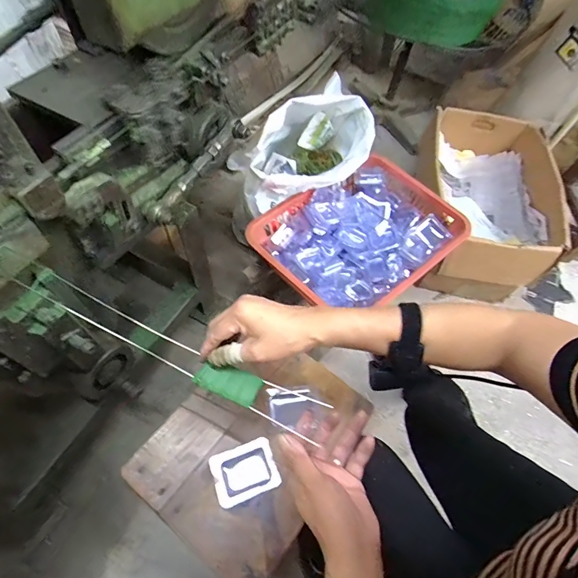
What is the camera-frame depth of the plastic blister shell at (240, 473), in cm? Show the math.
Edges: (214, 486), (275, 462)
True span across the view ≈ 9.3 cm
Apparent span = √((275 − 214)² + (486 − 462)²) = 66 px
Focal length ≈ 360 px
Distance from the camera = focal length × true span / apparent span = 360 × 9.3 / 66 = 50.7 cm
